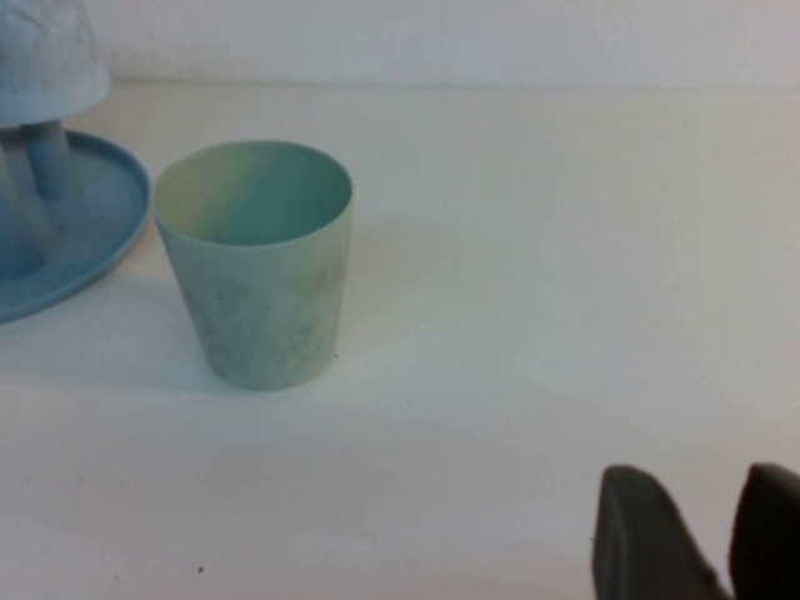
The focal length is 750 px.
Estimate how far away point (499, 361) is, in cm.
34.6
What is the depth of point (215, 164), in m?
0.317
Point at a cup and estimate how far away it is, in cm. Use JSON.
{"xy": [259, 263], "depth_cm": 27.2}
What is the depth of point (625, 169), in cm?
48.5
